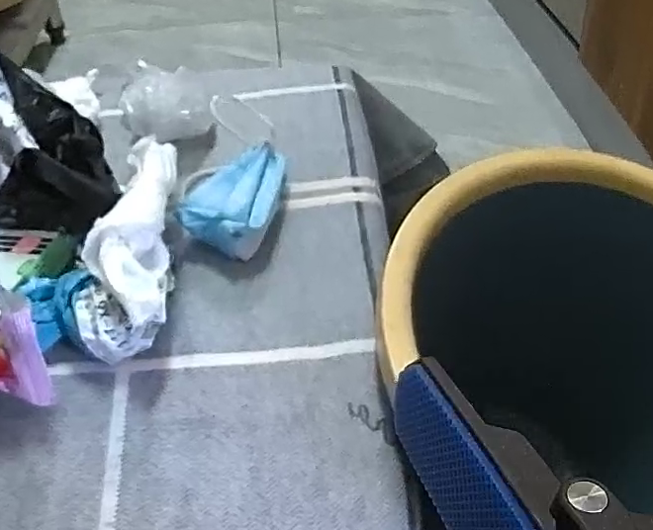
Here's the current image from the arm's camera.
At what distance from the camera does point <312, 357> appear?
31.1 cm
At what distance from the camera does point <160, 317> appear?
29.2 cm
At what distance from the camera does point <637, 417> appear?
42.8 cm
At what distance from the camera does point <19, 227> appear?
33.9 cm
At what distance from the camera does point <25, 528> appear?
23.5 cm
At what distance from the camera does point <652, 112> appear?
63.3 cm
